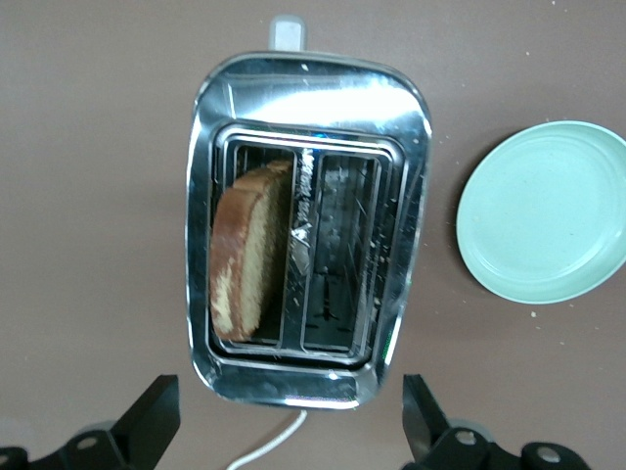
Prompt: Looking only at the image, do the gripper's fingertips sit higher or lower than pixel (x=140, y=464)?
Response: Higher

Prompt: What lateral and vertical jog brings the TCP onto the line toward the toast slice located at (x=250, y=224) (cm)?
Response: Left 2.6 centimeters, up 6.6 centimeters

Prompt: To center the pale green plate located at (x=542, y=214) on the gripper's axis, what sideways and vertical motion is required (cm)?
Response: Right 26.1 centimeters, up 6.6 centimeters

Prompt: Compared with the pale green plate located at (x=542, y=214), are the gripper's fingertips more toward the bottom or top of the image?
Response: Bottom

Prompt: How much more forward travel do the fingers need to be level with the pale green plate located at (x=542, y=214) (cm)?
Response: 26.1 centimeters

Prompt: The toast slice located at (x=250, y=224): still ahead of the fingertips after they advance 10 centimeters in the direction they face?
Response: Nope

